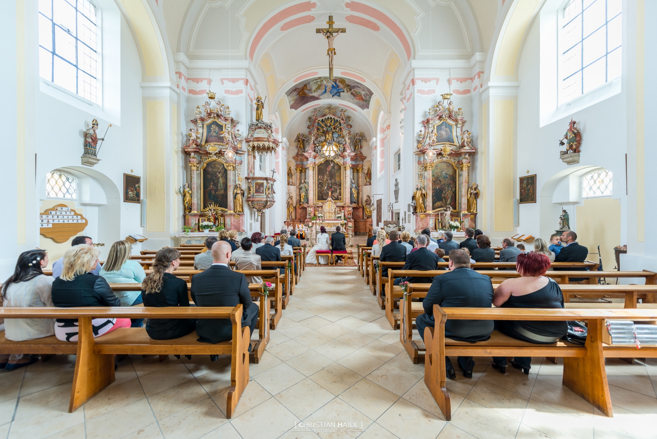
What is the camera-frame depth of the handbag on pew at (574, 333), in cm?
252.7
